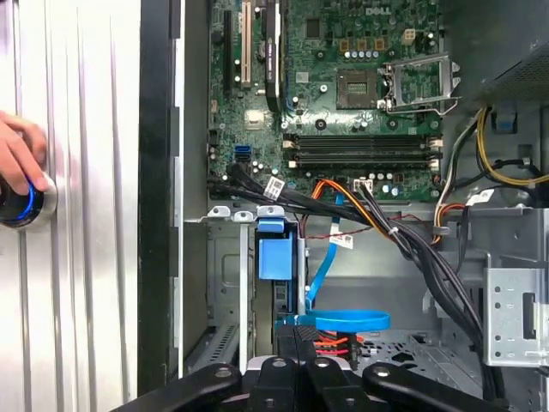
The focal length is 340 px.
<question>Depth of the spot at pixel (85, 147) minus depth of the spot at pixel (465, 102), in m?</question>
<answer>0.072</answer>
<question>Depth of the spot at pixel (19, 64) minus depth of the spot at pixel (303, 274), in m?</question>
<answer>0.174</answer>
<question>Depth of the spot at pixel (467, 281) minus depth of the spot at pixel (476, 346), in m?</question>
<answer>0.116</answer>
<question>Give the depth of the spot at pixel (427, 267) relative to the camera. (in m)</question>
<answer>0.270</answer>
